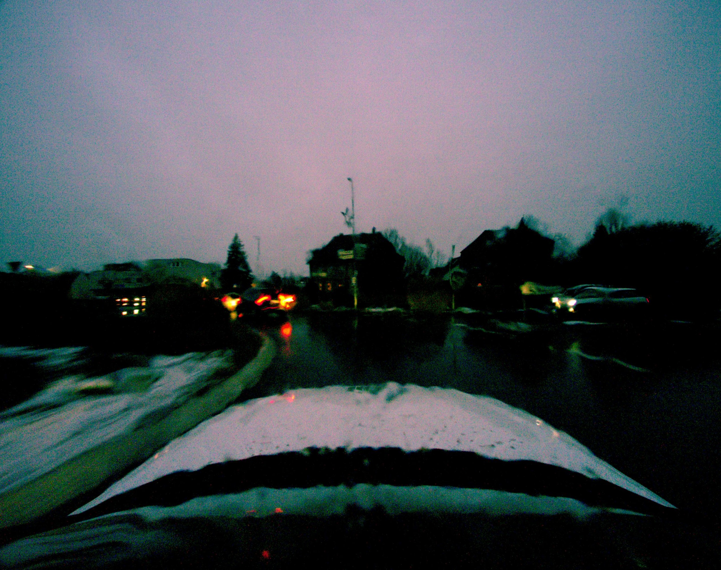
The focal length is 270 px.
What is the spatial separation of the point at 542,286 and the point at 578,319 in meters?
1.87

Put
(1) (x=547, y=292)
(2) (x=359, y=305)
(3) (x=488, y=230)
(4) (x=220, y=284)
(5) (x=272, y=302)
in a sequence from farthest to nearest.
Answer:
(4) (x=220, y=284) > (3) (x=488, y=230) > (2) (x=359, y=305) > (5) (x=272, y=302) > (1) (x=547, y=292)

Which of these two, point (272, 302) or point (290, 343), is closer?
point (290, 343)

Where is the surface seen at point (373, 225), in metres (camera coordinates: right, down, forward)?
(0.54, -3.67, 17.45)

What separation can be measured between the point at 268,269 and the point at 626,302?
1449 inches

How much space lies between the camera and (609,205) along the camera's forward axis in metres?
17.6

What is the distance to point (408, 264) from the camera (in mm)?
25532

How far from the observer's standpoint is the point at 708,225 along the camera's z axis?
25.7m

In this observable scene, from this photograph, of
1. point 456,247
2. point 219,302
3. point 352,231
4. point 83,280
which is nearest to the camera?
point 219,302

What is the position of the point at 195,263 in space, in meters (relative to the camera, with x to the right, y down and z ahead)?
(-47.45, -5.48, 75.30)

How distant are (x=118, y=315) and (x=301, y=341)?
21.7ft

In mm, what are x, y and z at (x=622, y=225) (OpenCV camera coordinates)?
(16204, -3570, 17007)

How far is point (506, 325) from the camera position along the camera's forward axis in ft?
32.7

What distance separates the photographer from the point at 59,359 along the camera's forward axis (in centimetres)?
389

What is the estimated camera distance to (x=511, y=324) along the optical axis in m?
9.84

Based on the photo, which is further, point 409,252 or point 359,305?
point 409,252

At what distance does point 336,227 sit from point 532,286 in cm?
1174

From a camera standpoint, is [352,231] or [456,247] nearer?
[456,247]

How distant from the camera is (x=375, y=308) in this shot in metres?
17.8

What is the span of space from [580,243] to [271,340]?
21170 mm

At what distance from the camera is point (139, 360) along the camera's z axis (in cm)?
449

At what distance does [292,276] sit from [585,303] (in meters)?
28.8

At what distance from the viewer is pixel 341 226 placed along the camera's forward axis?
699 inches
